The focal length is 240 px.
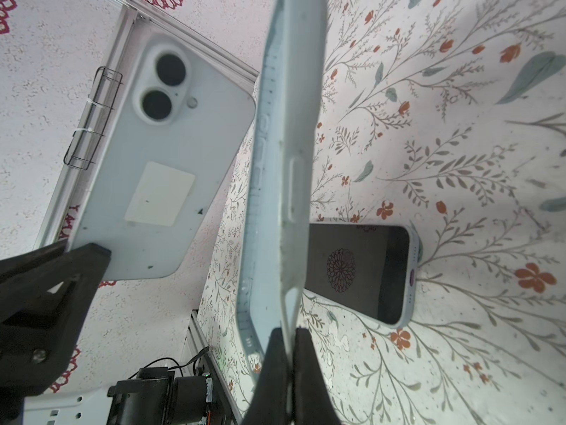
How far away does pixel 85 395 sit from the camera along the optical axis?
0.338 meters

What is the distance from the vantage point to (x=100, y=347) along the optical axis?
628 mm

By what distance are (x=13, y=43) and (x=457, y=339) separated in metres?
0.922

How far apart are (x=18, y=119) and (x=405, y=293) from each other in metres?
0.822

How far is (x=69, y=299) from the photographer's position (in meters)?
0.143

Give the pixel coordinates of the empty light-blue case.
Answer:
[285,147]

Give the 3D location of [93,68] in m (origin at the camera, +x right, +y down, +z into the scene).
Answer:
(-0.483, -0.343, 0.616)

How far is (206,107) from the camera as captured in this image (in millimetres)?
138

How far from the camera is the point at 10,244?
54.6 centimetres

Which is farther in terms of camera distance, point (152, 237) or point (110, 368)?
point (110, 368)

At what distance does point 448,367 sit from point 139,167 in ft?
0.705

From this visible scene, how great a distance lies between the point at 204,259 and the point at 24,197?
42.8 cm

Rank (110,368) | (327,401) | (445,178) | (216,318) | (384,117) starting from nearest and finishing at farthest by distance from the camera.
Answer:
(327,401)
(445,178)
(384,117)
(216,318)
(110,368)

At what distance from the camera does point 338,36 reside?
362 millimetres

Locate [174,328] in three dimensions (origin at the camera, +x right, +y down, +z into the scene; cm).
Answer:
(-31.7, 31.5, 71.1)

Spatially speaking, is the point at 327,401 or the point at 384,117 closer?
the point at 327,401

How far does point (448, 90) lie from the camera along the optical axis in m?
0.185

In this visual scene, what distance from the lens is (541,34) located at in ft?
0.462
